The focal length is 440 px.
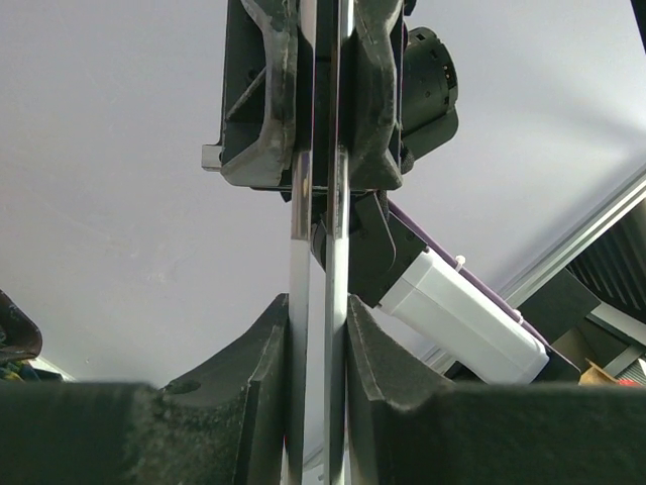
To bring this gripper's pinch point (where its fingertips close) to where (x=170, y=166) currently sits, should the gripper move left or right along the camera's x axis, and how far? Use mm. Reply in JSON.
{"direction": "left", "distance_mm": 204}

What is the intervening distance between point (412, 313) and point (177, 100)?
422 millimetres

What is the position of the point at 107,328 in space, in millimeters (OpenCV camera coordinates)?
(-318, 127, 636)

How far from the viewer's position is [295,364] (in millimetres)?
114

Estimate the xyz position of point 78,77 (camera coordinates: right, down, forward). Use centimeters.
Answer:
(-29.7, -20.0, 52.5)

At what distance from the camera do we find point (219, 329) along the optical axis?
67.7cm

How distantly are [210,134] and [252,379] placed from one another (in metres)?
0.549

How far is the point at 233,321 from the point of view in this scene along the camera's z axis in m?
0.679

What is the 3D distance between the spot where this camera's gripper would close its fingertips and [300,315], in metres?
0.031

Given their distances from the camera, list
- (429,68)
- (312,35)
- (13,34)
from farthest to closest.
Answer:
(13,34)
(429,68)
(312,35)

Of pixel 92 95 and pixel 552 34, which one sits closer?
pixel 92 95

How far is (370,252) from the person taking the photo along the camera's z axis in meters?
0.265

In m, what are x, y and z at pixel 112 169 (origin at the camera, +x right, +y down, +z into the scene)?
(-0.275, -0.095, 0.566)

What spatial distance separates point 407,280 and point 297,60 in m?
0.214

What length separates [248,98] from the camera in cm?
15.7

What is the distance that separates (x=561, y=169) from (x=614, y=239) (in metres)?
4.012

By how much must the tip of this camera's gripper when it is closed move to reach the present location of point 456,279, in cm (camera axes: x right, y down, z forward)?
(10.0, 0.7, 17.1)

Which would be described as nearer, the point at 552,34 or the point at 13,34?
the point at 13,34

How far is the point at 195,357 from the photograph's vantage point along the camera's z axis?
0.683m

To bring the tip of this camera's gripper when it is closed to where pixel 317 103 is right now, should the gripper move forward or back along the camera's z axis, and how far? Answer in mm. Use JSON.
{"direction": "back", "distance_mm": 36}

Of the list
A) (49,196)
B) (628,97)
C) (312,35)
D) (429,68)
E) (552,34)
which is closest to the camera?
(312,35)

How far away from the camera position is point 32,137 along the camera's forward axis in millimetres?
533

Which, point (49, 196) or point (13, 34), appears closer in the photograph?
point (13, 34)

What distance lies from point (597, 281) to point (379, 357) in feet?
19.206

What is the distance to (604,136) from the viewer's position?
0.730 metres

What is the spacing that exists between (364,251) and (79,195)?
0.463 metres

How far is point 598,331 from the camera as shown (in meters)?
4.967
